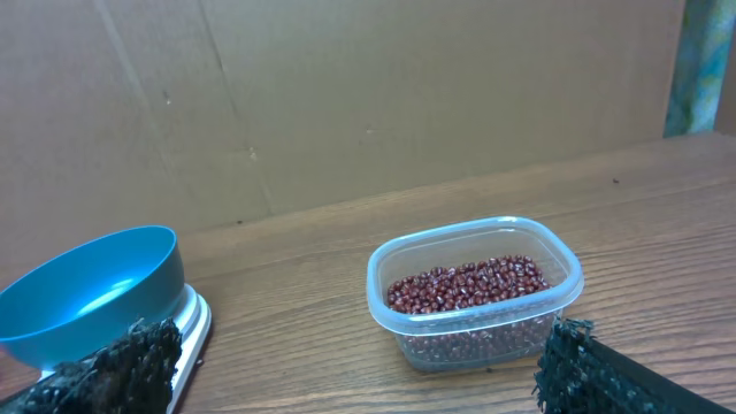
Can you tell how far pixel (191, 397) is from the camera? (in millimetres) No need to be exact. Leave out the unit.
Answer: 327
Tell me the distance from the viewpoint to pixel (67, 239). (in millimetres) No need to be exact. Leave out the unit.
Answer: 663
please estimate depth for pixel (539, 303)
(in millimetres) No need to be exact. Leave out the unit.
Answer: 247
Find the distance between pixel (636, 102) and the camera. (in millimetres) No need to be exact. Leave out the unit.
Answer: 578
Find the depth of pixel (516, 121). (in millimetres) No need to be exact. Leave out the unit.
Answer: 587
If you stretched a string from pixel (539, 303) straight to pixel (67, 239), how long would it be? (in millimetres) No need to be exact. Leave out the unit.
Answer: 771
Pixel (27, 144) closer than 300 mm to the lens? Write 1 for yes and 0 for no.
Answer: 0
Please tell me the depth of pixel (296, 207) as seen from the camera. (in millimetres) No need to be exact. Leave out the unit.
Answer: 642
